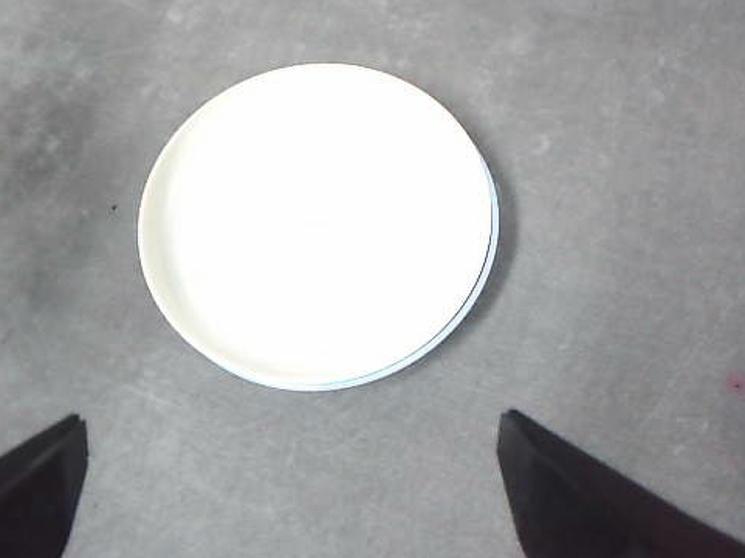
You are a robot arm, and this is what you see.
**Question:** fingertips to the white plate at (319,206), forward component along the approach axis only? In cm, please.
**Answer:** About 31.2 cm.

**Question:** which way to nudge the arm for the white plate, left or right
**Answer:** Right.

